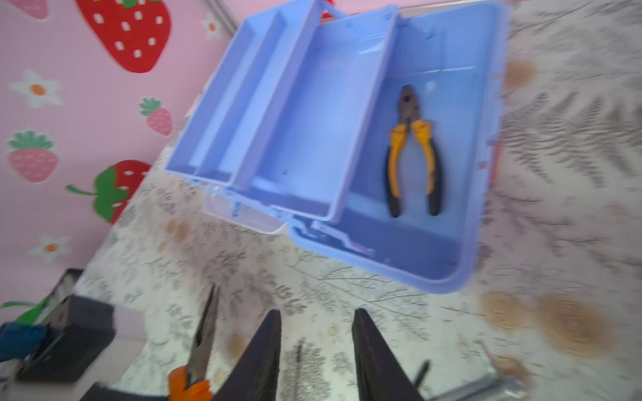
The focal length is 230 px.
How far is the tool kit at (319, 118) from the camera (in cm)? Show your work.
Physical span ≈ 31.1 cm
Opposite edges: (202, 97), (492, 151)
Apparent span = √((492 − 202)² + (151 − 97)²) = 295 px
Depth = focal length × physical span ÷ apparent span = 230 × 31.1 ÷ 295 = 24.2 cm
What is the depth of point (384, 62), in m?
0.225
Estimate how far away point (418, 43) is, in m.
0.275
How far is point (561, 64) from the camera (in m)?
0.237
